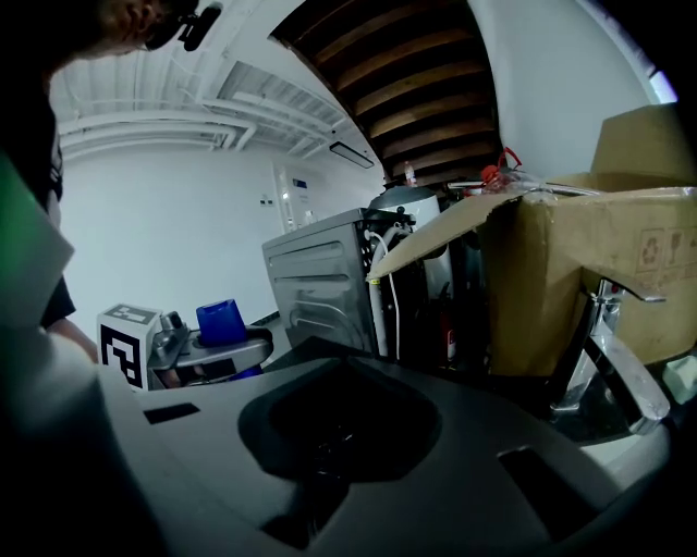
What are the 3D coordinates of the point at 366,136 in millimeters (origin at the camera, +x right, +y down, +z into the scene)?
(184, -1352, 1322)

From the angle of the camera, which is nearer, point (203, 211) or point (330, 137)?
point (203, 211)

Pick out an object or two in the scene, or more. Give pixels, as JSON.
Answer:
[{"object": "faucet", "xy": [604, 360]}]

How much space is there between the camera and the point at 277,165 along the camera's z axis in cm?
198.7

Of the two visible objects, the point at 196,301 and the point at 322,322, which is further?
the point at 196,301

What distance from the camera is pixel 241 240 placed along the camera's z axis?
1.677m

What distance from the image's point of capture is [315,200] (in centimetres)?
248.9

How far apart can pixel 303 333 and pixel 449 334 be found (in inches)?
25.96

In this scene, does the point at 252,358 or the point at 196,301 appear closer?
the point at 252,358

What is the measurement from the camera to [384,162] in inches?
64.45

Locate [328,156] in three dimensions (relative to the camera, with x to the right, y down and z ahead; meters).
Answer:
(-0.372, -2.284, 2.748)

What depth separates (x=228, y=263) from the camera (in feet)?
5.120

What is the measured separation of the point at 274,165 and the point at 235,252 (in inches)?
53.42

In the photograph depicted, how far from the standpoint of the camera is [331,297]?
504mm

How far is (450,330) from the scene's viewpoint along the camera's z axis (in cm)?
66.1

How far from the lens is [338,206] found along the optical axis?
113.96 inches

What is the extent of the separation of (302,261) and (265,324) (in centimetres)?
170.1

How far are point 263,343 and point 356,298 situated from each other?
311 millimetres
